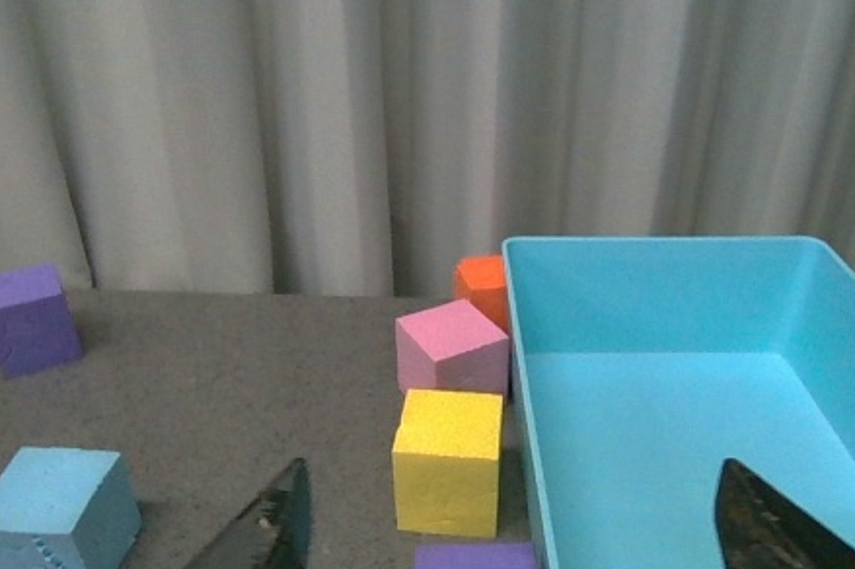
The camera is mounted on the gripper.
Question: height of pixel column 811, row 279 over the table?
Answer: About 3.0 inches

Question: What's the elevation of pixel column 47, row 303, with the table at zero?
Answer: About 2.2 inches

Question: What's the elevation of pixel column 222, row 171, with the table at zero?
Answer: About 4.8 inches

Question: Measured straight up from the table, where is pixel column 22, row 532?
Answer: About 2.3 inches

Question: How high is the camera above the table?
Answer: About 14.0 inches

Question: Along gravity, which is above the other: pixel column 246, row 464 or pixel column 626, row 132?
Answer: Pixel column 626, row 132

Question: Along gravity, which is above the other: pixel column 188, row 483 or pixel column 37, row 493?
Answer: Pixel column 37, row 493

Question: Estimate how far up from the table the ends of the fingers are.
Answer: About 11.2 inches

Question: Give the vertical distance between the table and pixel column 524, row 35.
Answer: About 9.0 inches

